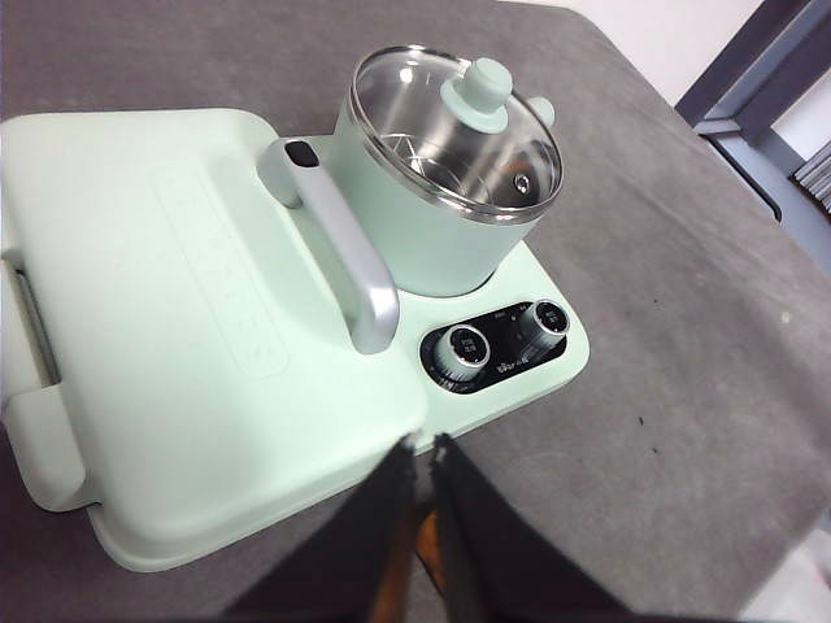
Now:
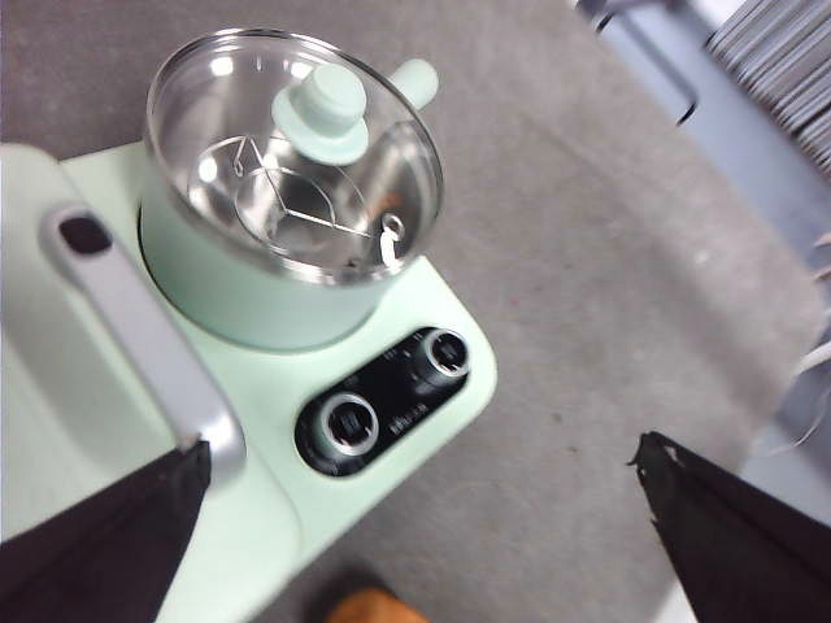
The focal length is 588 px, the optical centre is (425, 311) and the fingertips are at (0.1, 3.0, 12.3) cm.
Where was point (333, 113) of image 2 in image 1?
[489, 90]
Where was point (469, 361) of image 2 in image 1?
[567, 331]
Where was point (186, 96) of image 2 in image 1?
[378, 88]
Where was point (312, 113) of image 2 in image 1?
[472, 92]
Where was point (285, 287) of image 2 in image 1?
[437, 215]
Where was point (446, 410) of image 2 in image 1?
[544, 368]
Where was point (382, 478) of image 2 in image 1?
[489, 402]
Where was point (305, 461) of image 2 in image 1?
[427, 372]
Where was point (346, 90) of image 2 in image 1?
[499, 76]
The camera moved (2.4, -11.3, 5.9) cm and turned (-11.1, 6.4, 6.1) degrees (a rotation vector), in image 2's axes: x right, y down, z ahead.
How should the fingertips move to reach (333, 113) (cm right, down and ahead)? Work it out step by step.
Same point in image 1: (489, 90)
Lens distortion: small
With the camera's turn undone = (489, 90) rotated by (11.1, -6.4, -6.1) degrees = (394, -54)
Parallax in y = -54 − 113 = -167 px
Pixels from centre = -54 − 311 = -365 px
Depth = (focal length × move down − pixels from centre × move ahead) / parallax = (588 × (-11.3) − (-365) × 5.9) / (-167) = (-6644.4 − (-2153.5)) / (-167) = -4490.9 / (-167) = 26.9 cm
Right of the camera = (x − centre x) × depth / focal length = (333 − 425) × 26.9 / 588 = -4.2 cm
Down from the camera = (y − centre y) × depth / focal length = (113 − 311) × 26.9 / 588 = -9.1 cm
Offset = (right, down, depth) − fingertips = (-4.2, -9.1, 26.9) − (0.1, 3.0, 12.3) = (-4.3, -12.1, 14.6) cm
Between the fingers? no
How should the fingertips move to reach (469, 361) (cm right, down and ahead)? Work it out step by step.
Same point in image 1: (567, 331)
Lens distortion: small
With the camera's turn undone = (567, 331) rotated by (11.1, -6.4, -6.1) degrees = (496, 205)
Parallax in y = 205 − 361 = -156 px
Pixels from centre = 205 − 311 = -106 px
Depth = (focal length × move down − pixels from centre × move ahead) / parallax = (588 × (-11.3) − (-106) × 5.9) / (-156) = (-6644.4 − (-625.4)) / (-156) = -6019 / (-156) = 38.6 cm
Right of the camera = (x − centre x) × depth / focal length = (469 − 425) × 38.6 / 588 = 2.9 cm
Down from the camera = (y − centre y) × depth / focal length = (361 − 311) × 38.6 / 588 = 3.3 cm
Offset = (right, down, depth) − fingertips = (2.9, 3.3, 38.6) − (0.1, 3.0, 12.3) = (2.8, 0.3, 26.3) cm
Between the fingers? no
